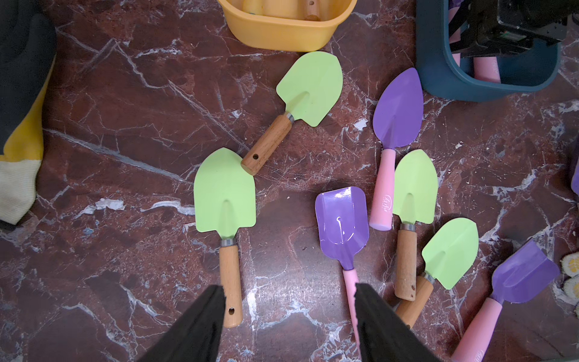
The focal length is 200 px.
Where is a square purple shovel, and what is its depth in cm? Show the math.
Position in the image: (341, 216)
Edges: (338, 189), (355, 336)
Size in pixels = √((355 - 338)² + (336 - 189)²) = 148 px
Actual size ≈ 18.6 cm
Distance = focal length × actual size / size in pixels = 200 × 18.6 / 148 = 25.1 cm
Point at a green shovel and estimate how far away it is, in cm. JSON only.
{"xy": [224, 191], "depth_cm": 25.8}
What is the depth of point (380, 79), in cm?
29.6
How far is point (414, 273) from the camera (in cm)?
25.8
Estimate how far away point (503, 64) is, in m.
0.312
